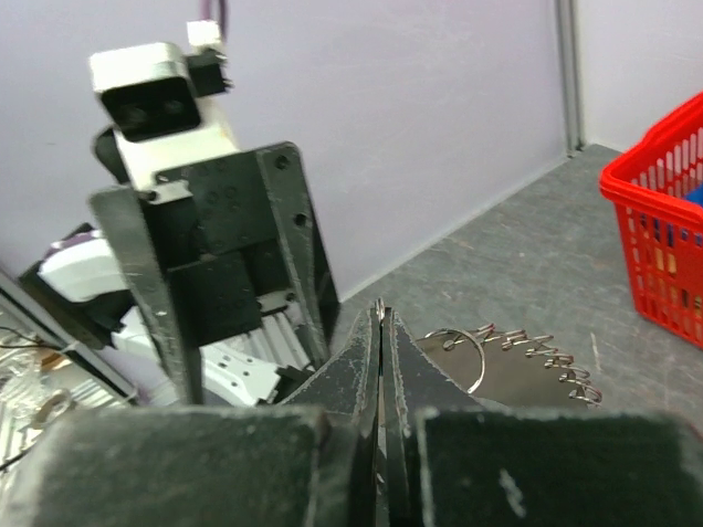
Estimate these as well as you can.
farther from camera (point column 112, row 134 vs point column 399, row 106): point column 399, row 106
farther from camera (point column 541, row 277 vs point column 161, row 87): point column 541, row 277
farther from camera (point column 218, row 177 vs point column 549, row 41): point column 549, row 41
dist point column 585, row 212 to point column 161, row 87: 30.9 inches
point column 585, row 212 z distance from camera: 32.5 inches
